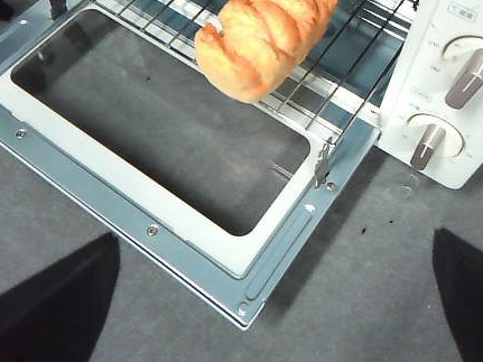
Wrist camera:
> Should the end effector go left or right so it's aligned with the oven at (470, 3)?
right
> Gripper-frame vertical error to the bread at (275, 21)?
2.1 centimeters up
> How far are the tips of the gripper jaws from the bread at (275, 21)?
about 20.2 centimeters
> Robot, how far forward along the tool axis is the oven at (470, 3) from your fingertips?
about 12.5 centimeters
